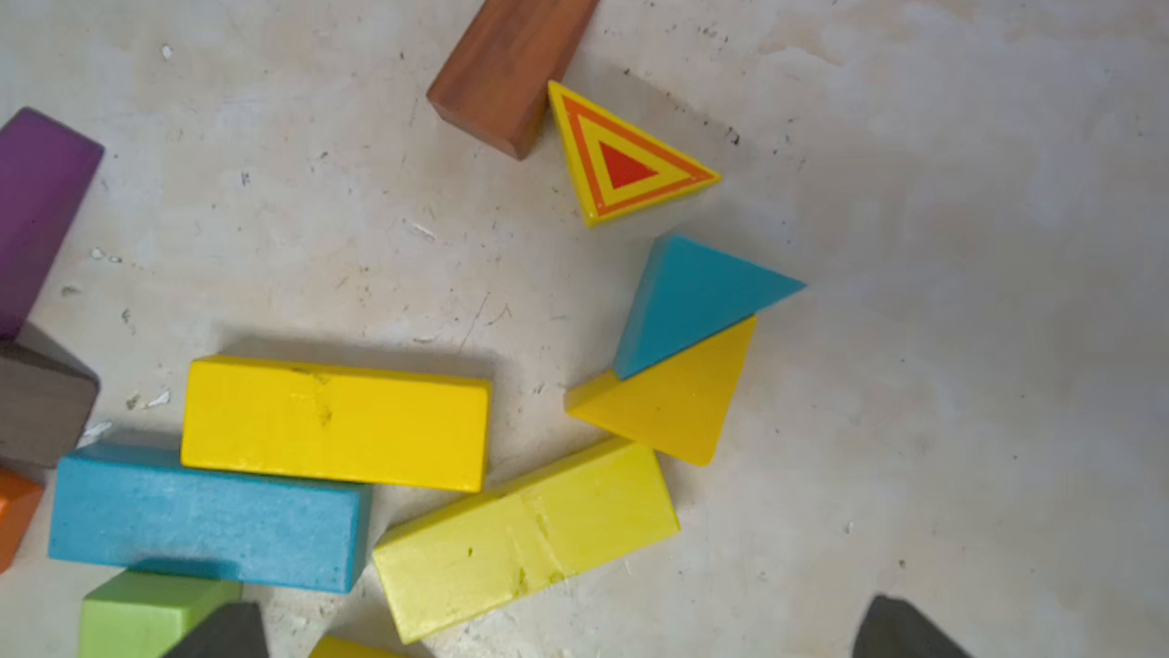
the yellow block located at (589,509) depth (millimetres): 184
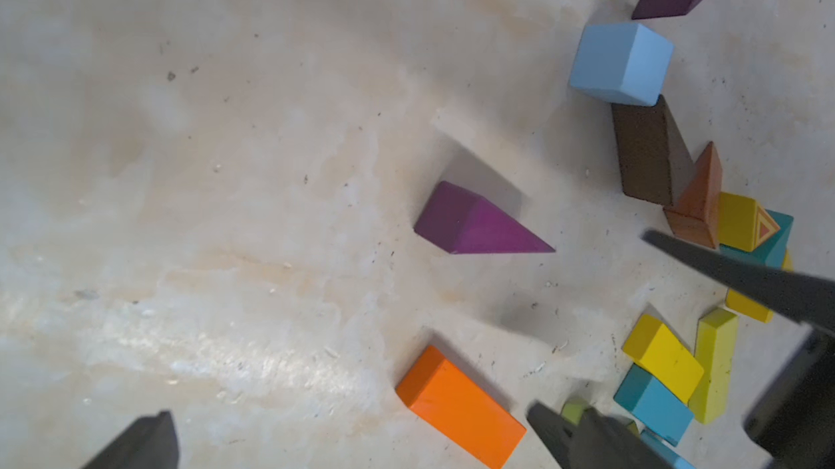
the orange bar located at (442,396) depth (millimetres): 219
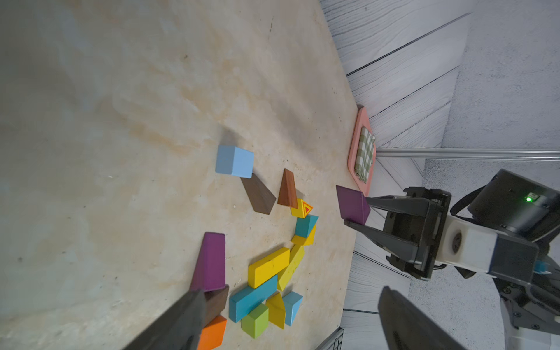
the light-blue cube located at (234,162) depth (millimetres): 216
